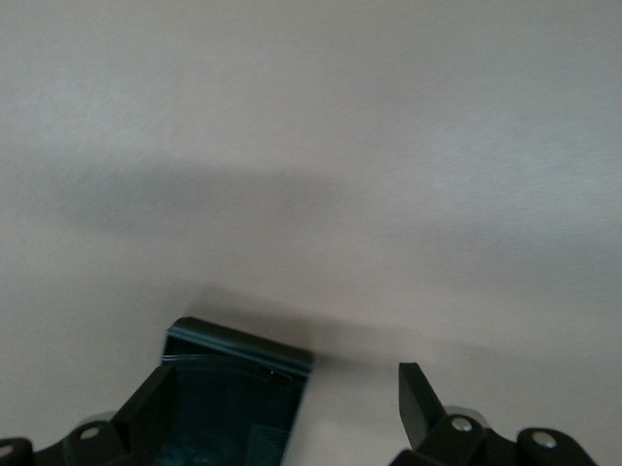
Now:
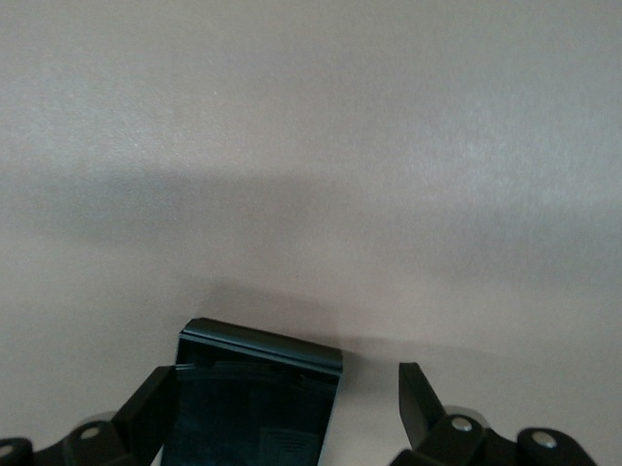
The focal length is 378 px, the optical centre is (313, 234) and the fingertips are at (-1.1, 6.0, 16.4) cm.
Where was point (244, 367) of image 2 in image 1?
[223, 360]
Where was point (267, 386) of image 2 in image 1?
[242, 382]
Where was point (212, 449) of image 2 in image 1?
[191, 436]
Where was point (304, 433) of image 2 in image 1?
[274, 428]
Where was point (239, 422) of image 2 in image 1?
[215, 413]
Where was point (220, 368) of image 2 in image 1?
[200, 360]
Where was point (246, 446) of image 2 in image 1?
[223, 434]
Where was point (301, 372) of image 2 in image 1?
[274, 370]
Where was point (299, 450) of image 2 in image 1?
[268, 442]
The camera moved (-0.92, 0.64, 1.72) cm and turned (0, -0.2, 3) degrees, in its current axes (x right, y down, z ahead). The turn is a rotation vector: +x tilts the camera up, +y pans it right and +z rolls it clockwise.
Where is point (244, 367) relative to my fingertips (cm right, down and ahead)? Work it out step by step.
Same point in image 1: (223, 360)
Lens distortion: small
Without the rotation = (223, 360) rotated by (0, 0.2, -3) degrees = (231, 364)
Shift in x = 231 - 244 = -13 px
Pixels from centre = 231 - 313 = -82 px
Depth = (focal length * move right - pixels from centre * move ahead) / shift = (378 * (-0.92) - (-82) * 1.72) / (-13) = (-347.76 - (-141.04)) / (-13) = -206.72 / (-13) = 15.9 cm
Right of the camera = (x - centre x) * depth / focal length = (244 - 313) * 15.9 / 378 = -2.9 cm
Down from the camera = (y - centre y) * depth / focal length = (367 - 234) * 15.9 / 378 = 5.6 cm
From the fingertips = (right, down, depth) - fingertips = (-2.9, 5.6, 15.9) - (-1.1, 6.0, 16.4) = (-1.8, -0.4, -0.5) cm
Between the fingers? yes
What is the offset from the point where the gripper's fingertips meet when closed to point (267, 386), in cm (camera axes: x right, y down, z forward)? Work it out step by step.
Same point in image 1: (242, 382)
Lens distortion: small
Without the rotation = (242, 382) rotated by (0, 0.2, -3) degrees = (251, 385)
Shift in x = 251 - 267 = -16 px
Pixels from centre = 251 - 313 = -62 px
Depth = (focal length * move right - pixels from centre * move ahead) / shift = (378 * (-0.92) - (-62) * 1.72) / (-16) = (-347.76 - (-106.64)) / (-16) = -241.12 / (-16) = 15.1 cm
Right of the camera = (x - centre x) * depth / focal length = (267 - 313) * 15.1 / 378 = -1.8 cm
Down from the camera = (y - centre y) * depth / focal length = (386 - 234) * 15.1 / 378 = 6.1 cm
From the fingertips = (right, down, depth) - fingertips = (-1.8, 6.1, 15.1) - (-1.1, 6.0, 16.4) = (-0.7, 0.1, -1.3) cm
Between the fingers? yes
